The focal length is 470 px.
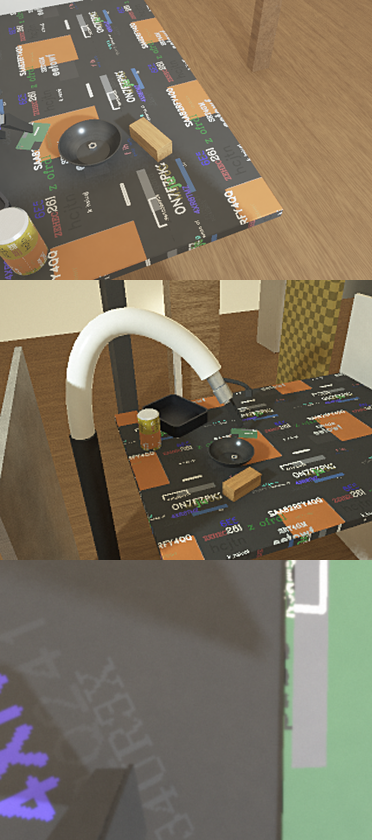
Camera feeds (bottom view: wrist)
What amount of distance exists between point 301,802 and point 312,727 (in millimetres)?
18

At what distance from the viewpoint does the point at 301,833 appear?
109 mm

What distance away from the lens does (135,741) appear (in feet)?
0.342

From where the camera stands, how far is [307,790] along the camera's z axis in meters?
0.109

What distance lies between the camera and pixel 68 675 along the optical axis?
102 millimetres

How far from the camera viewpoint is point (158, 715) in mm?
105

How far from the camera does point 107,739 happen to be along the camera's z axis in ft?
0.339

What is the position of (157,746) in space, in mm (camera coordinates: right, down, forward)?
(-6, 10, 105)

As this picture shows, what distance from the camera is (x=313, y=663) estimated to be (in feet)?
0.356

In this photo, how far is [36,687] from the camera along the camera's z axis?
10.1 cm

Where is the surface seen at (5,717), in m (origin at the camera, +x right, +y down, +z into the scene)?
(-0.035, 0.003, 0.101)

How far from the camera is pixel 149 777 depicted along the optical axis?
105 millimetres

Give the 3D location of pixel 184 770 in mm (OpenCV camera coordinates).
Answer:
(0, 15, 106)
